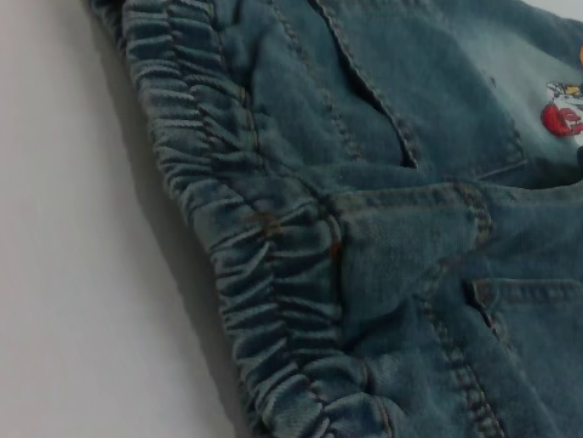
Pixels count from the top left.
- lens-to-ruffled waist @ [261, 237] distance: 26.8 cm
- the surface at [244, 380] → the ruffled waist @ [261, 237] length: 5.1 cm
- spatial distance the surface at [360, 324] to the surface at [177, 405]: 8.0 cm
- range to the surface at [510, 260]: 38.7 cm
- the surface at [16, 398] depth value: 21.9 cm
